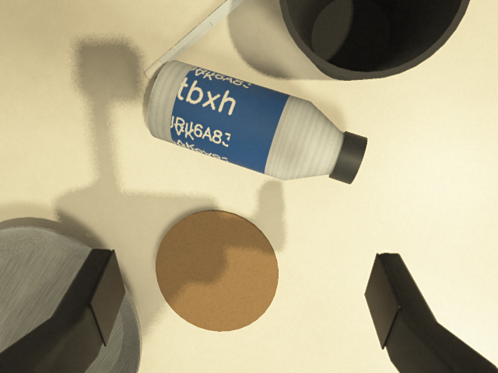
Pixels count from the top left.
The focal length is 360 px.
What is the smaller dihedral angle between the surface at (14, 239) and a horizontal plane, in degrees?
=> 29
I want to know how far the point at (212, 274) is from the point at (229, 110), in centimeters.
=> 12.8
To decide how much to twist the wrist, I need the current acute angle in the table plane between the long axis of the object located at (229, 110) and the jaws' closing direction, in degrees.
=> 17
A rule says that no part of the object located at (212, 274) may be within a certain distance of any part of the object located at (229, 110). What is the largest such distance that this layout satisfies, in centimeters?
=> 4.2
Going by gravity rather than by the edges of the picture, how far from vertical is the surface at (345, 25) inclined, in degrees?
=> 90
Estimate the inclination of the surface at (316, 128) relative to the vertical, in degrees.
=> 50
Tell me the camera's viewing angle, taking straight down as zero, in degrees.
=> 12
